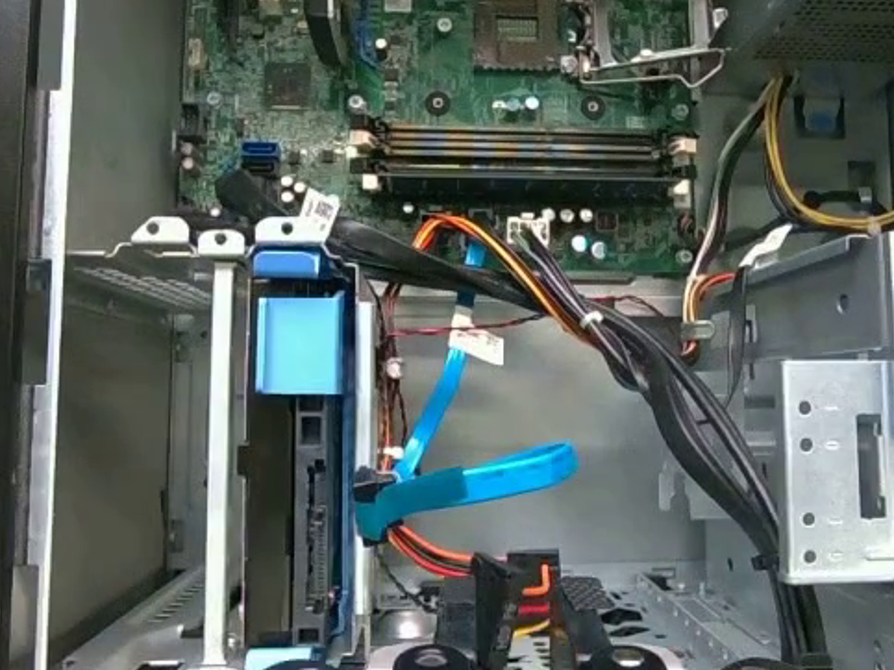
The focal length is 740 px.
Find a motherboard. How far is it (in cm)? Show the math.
Location: (413, 47)
Endpoints: (187, 50), (692, 78)
Size in the image = √((692 - 187)² + (78 - 50)²) = 506 px
Real size ≈ 23.7 cm
Distance = focal length · real size / size in the image = 740 · 23.7 / 506 = 34.7 cm
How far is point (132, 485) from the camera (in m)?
0.292
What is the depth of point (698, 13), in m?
0.337
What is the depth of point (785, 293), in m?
0.266
